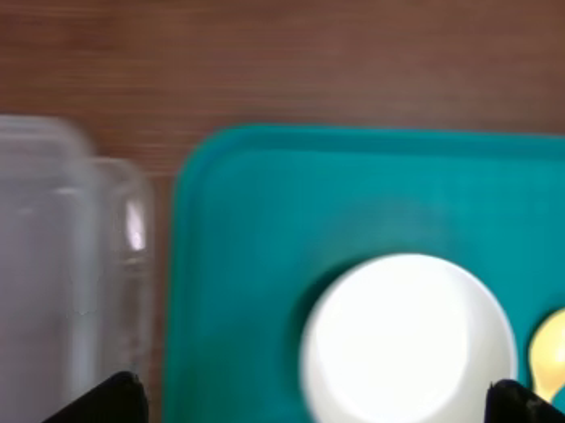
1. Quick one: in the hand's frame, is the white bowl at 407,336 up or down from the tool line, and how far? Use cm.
14.4 cm down
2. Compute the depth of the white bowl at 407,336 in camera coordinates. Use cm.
33.2 cm
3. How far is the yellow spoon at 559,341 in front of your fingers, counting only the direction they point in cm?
19.4 cm
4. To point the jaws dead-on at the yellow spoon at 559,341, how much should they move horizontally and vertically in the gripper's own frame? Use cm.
15.5 cm to the right and 14.9 cm down
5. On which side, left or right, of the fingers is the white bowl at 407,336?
right
